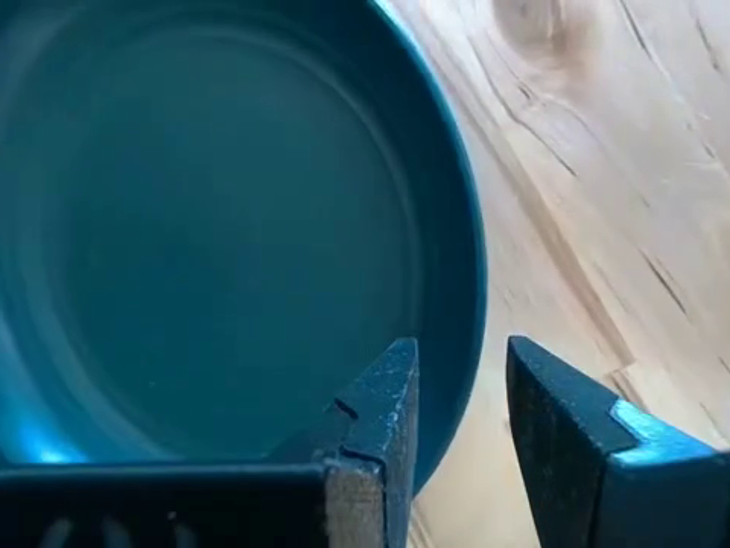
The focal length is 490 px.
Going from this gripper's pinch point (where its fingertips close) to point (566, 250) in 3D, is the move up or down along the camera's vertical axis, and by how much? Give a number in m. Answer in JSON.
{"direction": "up", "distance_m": 0.025}

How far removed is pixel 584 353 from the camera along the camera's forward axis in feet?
0.457

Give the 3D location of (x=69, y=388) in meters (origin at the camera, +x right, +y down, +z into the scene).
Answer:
(-0.109, 0.043, 0.194)

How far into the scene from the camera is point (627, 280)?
132mm

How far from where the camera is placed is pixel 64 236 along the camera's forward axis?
191 mm

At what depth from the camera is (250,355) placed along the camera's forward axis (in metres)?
0.176

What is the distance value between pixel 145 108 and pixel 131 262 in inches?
2.12

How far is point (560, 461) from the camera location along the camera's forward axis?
2.79 inches

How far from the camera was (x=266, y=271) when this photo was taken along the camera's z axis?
0.169 meters

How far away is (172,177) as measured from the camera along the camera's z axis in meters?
0.175

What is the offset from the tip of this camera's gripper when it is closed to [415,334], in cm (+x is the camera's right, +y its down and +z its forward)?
(-0.6, 0.0, 4.3)

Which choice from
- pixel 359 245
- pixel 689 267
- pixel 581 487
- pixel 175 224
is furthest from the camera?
pixel 175 224

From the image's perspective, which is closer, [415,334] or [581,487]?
[581,487]

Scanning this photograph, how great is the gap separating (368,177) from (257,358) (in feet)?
0.242

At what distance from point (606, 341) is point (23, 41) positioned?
203 millimetres

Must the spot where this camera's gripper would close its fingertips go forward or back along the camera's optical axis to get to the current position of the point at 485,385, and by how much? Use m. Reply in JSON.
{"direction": "forward", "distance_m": 0.045}

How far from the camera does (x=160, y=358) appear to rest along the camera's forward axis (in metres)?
0.188

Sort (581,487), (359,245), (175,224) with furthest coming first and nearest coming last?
(175,224)
(359,245)
(581,487)

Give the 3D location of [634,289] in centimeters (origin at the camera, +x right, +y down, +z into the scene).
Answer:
(7.6, 0.5, 13.1)

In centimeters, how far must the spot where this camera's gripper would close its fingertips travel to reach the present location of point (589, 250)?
5.6

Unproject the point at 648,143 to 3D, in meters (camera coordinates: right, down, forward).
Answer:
(0.076, -0.035, 0.125)

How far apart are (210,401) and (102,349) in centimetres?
4.7

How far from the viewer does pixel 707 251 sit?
0.123 meters

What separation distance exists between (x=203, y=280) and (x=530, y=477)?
0.131 m

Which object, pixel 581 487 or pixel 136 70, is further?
pixel 136 70

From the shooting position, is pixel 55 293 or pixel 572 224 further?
pixel 55 293

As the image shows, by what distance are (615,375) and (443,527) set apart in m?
0.079
